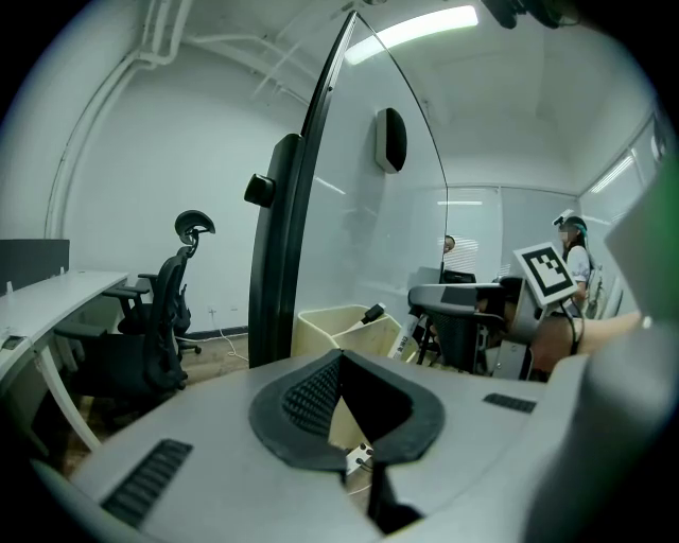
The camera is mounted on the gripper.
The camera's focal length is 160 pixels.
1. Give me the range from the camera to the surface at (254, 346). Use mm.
~128 mm
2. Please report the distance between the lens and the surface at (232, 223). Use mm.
~1511 mm
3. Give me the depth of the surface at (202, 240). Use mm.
~1303 mm
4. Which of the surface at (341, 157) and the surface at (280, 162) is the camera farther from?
the surface at (341, 157)
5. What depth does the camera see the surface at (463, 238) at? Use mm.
~1904 mm
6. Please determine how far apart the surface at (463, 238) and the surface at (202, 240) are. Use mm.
~3172 mm
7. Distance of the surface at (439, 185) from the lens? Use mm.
~725 mm
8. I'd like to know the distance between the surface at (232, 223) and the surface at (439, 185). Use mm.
~1868 mm
